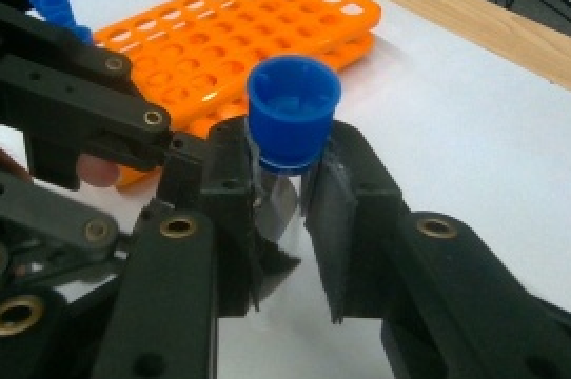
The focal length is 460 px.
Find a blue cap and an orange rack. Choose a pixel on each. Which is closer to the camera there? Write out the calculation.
Blue cap: pixel (293, 85), depth ≈ 7.2 cm
Orange rack: pixel (277, 11), depth ≈ 35.8 cm
Compare the depths: 7.2 < 35.8
Answer: blue cap
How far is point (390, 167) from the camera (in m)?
0.303
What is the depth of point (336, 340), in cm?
23.2
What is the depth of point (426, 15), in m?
0.450
